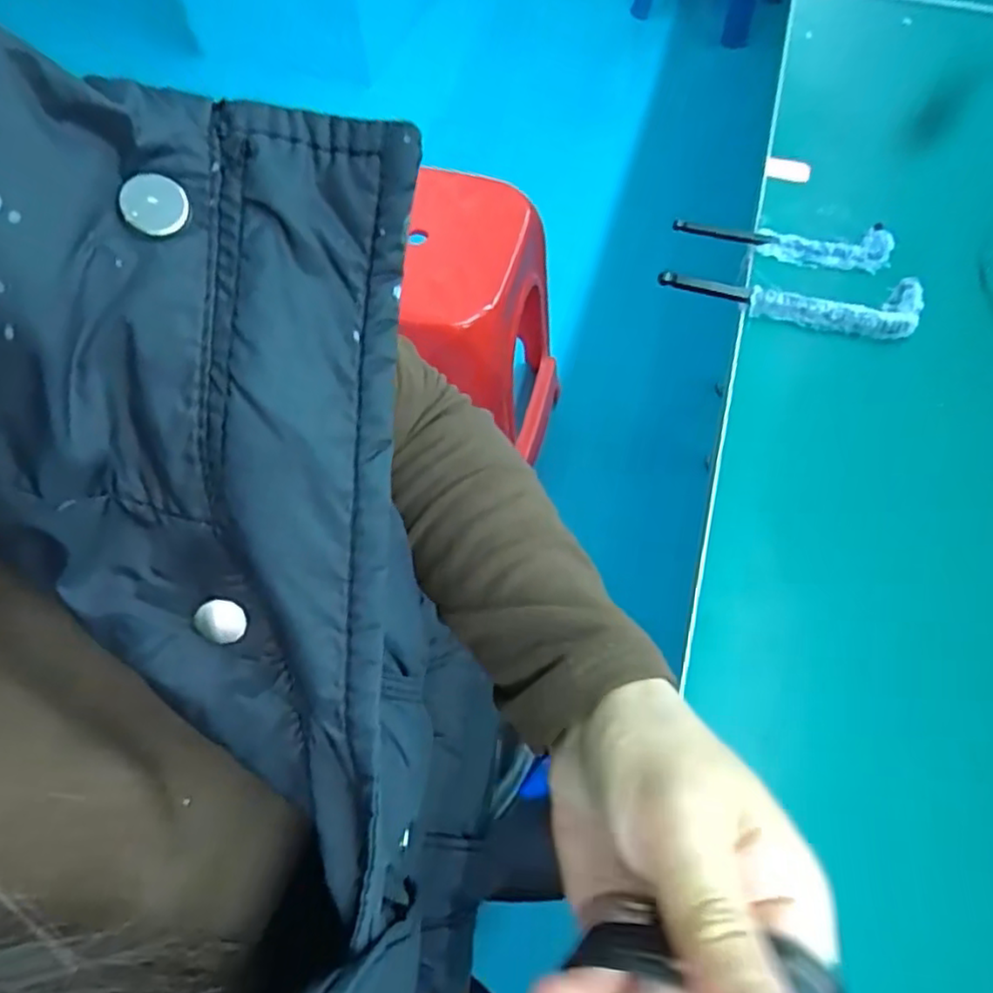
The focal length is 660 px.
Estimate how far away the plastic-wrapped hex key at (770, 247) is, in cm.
50.3
